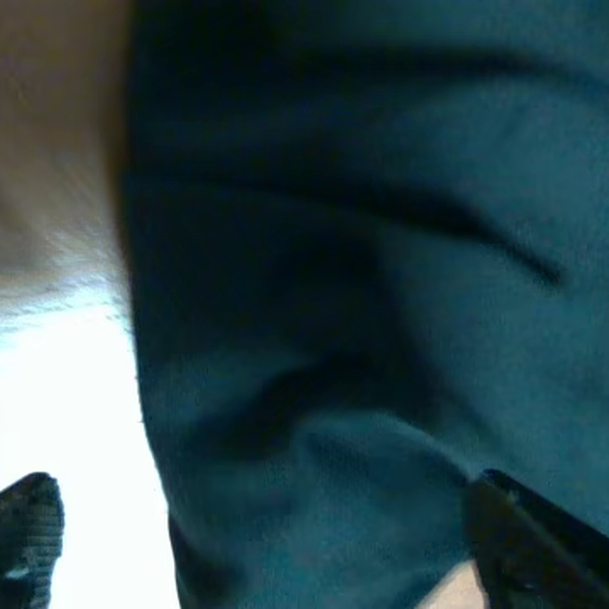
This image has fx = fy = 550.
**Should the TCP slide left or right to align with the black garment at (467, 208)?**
right

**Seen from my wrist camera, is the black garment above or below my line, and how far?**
30 mm up

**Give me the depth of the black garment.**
151 mm

